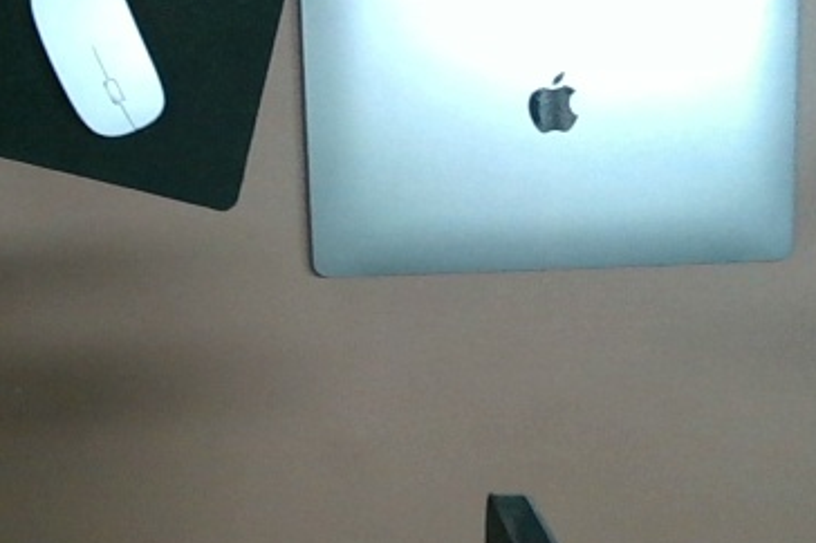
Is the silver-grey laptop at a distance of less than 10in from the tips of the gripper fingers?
no

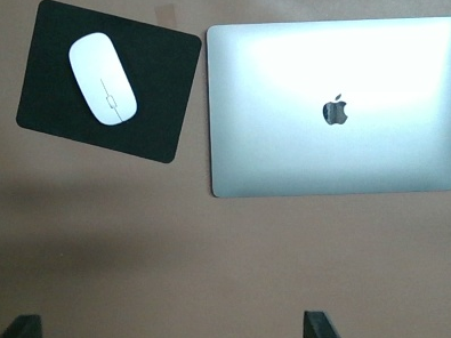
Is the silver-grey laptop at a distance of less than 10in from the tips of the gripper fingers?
no

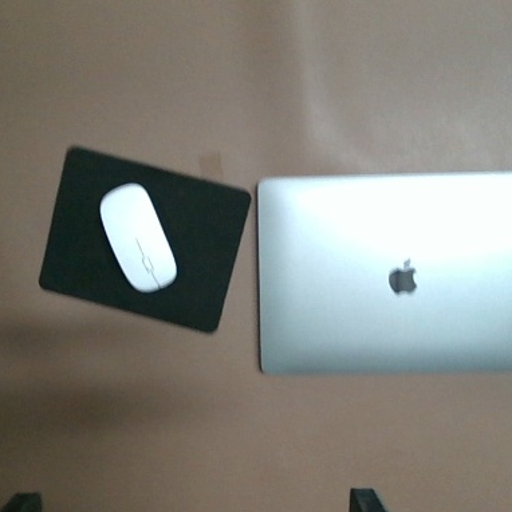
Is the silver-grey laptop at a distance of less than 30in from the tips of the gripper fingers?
yes

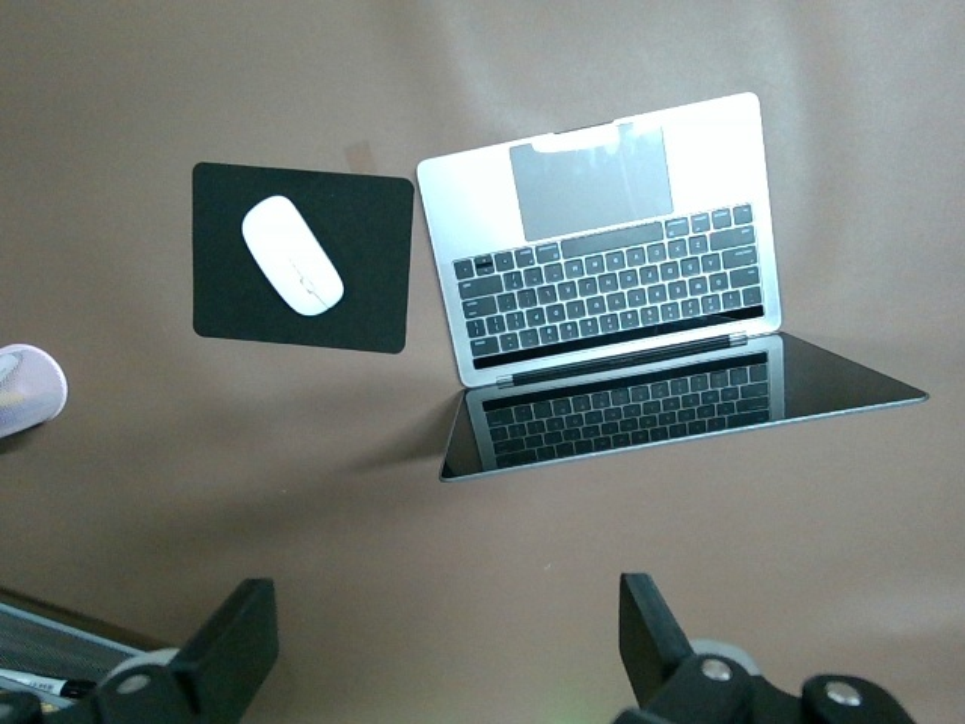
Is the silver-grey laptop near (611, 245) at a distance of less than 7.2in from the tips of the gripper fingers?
no

